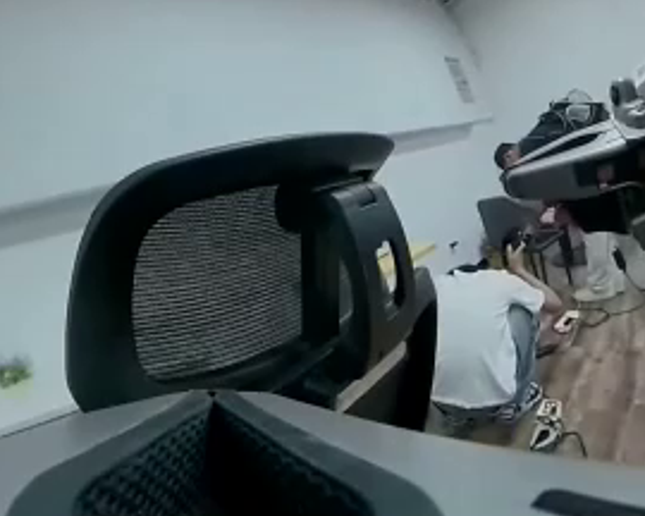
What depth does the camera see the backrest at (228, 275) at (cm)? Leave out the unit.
24

